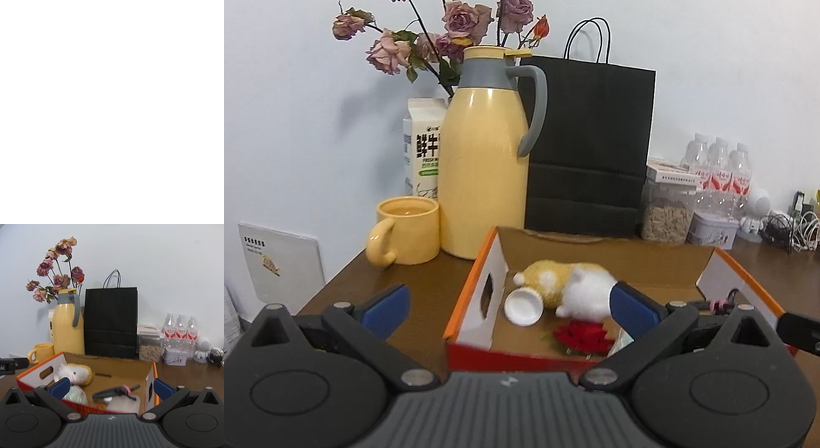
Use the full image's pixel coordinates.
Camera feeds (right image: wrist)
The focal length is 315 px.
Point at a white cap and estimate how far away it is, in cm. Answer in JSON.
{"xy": [523, 305], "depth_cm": 32.7}
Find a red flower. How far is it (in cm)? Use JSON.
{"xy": [580, 336], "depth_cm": 26.6}
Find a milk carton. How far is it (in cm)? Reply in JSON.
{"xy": [423, 145], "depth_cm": 50.6}
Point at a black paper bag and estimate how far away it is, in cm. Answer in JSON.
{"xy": [590, 145], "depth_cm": 54.9}
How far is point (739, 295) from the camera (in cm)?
30.2
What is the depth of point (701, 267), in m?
0.395
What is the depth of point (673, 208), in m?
0.546
